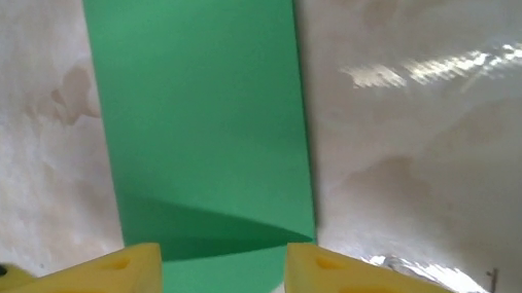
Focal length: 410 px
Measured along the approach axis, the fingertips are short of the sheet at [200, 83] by 6.1 centimetres.
